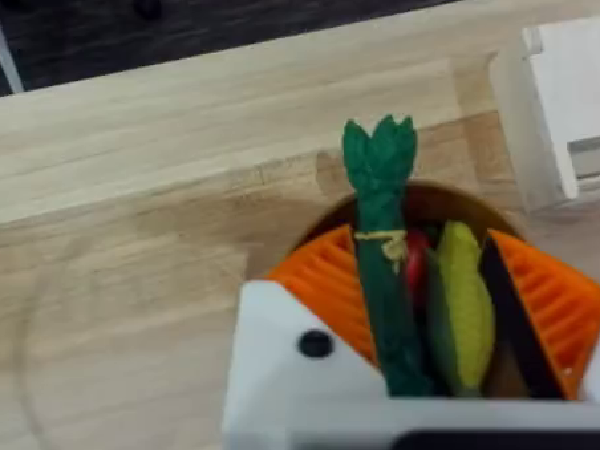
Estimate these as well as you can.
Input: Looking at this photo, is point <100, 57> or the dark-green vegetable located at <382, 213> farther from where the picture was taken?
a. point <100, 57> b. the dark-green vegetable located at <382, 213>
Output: a.
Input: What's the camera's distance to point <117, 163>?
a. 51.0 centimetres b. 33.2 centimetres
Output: b.
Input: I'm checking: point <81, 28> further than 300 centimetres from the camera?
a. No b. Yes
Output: a.
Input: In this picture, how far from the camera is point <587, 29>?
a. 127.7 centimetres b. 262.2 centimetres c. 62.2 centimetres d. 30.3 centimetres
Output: d.
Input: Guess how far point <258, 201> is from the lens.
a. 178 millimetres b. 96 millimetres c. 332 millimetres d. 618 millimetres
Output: c.
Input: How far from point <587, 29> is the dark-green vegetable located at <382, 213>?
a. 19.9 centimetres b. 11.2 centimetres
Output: a.
